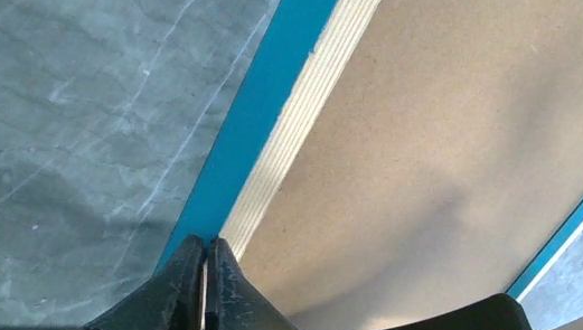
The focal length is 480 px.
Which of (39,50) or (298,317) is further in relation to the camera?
(298,317)

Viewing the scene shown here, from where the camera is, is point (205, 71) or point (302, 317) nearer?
point (205, 71)

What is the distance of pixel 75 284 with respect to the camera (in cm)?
14.8

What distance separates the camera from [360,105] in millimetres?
177

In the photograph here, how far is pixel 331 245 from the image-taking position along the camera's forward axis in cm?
21.8

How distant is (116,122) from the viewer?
4.98 inches

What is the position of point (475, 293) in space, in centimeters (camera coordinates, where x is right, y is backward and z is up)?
(12.8, -35.5, -9.1)

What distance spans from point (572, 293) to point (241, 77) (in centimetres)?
61.6

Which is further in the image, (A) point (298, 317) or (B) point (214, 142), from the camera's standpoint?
(A) point (298, 317)

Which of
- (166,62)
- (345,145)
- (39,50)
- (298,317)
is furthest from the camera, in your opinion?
(298,317)

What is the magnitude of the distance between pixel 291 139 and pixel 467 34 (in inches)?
3.49

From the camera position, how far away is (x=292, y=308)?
0.230 metres

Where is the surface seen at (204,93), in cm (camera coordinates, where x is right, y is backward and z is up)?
(-2.6, -13.9, 2.1)

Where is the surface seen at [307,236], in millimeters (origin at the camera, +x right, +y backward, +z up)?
(6, -203, -30)

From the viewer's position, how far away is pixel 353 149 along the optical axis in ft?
0.619

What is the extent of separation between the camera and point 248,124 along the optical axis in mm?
144

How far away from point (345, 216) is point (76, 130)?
12.4cm

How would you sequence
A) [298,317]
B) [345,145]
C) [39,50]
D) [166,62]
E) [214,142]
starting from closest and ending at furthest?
[39,50], [166,62], [214,142], [345,145], [298,317]

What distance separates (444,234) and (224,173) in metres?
0.167

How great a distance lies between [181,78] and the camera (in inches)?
5.19

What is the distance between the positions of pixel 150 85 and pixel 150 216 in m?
0.046

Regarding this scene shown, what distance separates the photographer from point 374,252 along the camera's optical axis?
243mm

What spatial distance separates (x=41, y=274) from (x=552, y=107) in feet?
0.814
